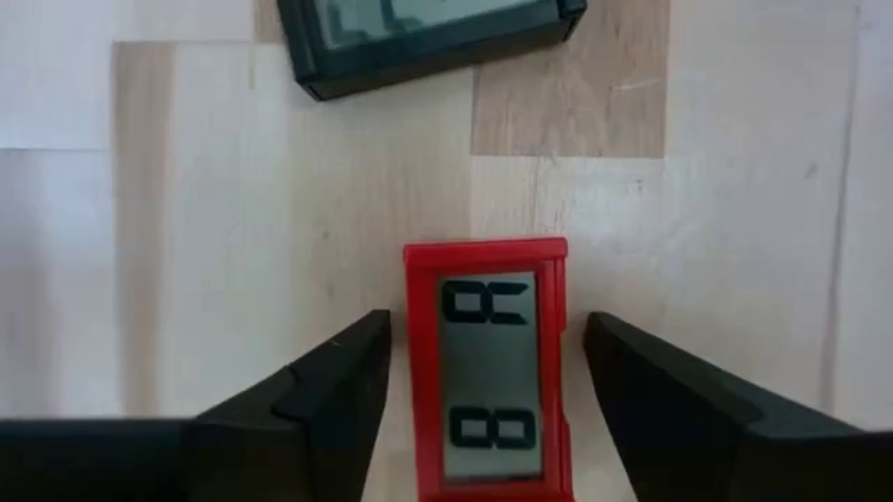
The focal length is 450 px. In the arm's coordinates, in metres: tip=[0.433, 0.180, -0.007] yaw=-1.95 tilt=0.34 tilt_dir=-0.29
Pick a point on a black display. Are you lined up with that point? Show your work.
Black display: pixel (417, 32)
Spot straight below the gripper: (489, 329)
Error right in the picture ≈ -0.016 m
Error up in the picture ≈ 0.065 m
Picture right, in the arm's axes = (cos(yaw), sin(yaw)) = (cos(-1.95), sin(-1.95)) = (-0.370, -0.929)
Picture up, in the arm's axes = (-sin(yaw), cos(yaw)) = (0.929, -0.370)
Move = error right × picture right + error up × picture up = -0.016 × (-0.370, -0.929) + 0.065 × (0.929, -0.370) = (0.066, -0.009) m
Goal = tip + move = (0.433, 0.180) + (0.066, -0.009) = (0.499, 0.171) m
Length of the move = √(0.066² + (-0.009)²) = 0.067 m
Lined up (within 0.02 m)? 0.067 ≥ 0.02, so no
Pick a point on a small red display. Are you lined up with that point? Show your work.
Small red display: pixel (486, 366)
Spot straight below the gripper: (489, 329)
Error right in the picture ≈ -0.002 m
Error up in the picture ≈ -0.006 m
Picture right, in the arm's axes = (cos(yaw), sin(yaw)) = (cos(-1.95), sin(-1.95)) = (-0.370, -0.929)
Picture up, in the arm's axes = (-sin(yaw), cos(yaw)) = (0.929, -0.370)
Move = error right × picture right + error up × picture up = -0.002 × (-0.370, -0.929) + (-0.006) × (0.929, -0.370) = (-0.005, 0.004) m
Goal = tip + move = (0.433, 0.180) + (-0.005, 0.004) = (0.428, 0.184) m
Length of the move = √((-0.005)² + 0.004²) = 0.006 m
Lined up (within 0.02 m)? 0.006 < 0.02, so yes
